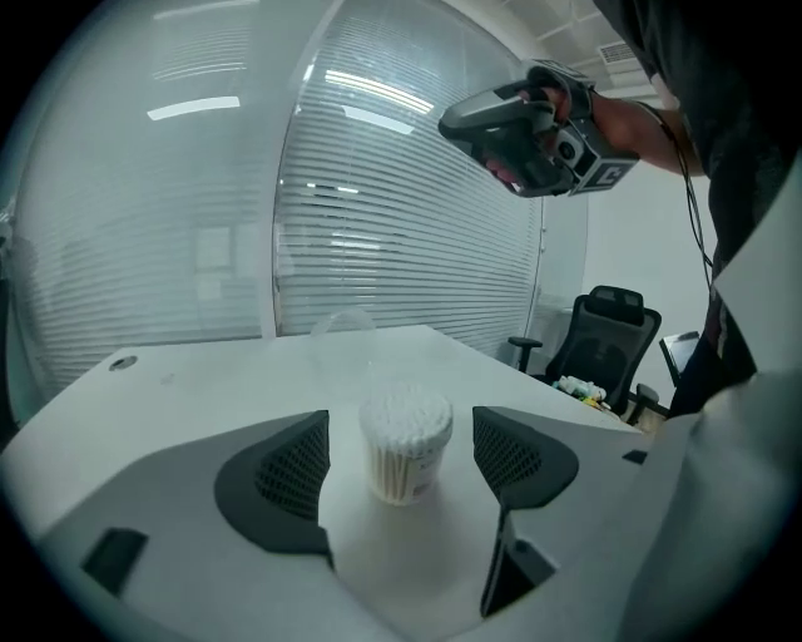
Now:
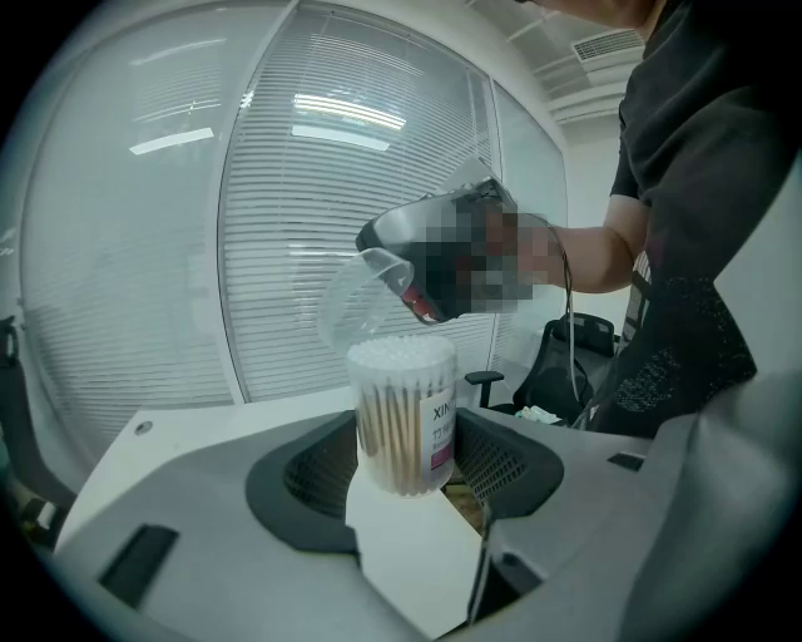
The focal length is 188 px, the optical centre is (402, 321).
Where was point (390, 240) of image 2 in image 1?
moved
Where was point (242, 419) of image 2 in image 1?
[275, 351]
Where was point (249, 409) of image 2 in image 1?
[285, 342]
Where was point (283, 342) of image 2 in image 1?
[340, 261]
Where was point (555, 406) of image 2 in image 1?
[592, 375]
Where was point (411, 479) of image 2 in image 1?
moved
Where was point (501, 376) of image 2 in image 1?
[540, 343]
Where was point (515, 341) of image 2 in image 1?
[547, 314]
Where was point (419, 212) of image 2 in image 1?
moved
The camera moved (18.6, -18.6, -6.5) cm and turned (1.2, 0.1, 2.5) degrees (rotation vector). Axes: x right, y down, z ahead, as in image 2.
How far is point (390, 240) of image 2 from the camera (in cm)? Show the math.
Match in image 1: it moved, so can't triangulate
Depth by eye ≈ 9.8 cm
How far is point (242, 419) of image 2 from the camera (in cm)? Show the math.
Match in image 1: (275, 351)
Lens distortion: too large to triangulate
Depth by eye ≈ 38.0 cm
